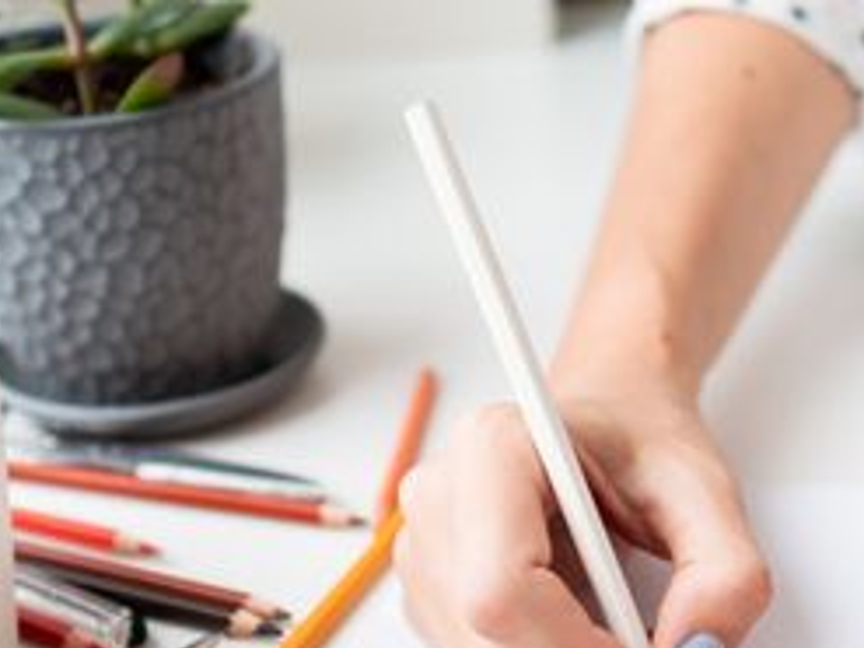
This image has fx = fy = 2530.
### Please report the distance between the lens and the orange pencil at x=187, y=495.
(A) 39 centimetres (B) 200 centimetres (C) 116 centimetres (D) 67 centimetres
D

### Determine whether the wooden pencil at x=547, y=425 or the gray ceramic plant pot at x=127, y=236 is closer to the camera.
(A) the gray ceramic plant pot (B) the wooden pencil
B

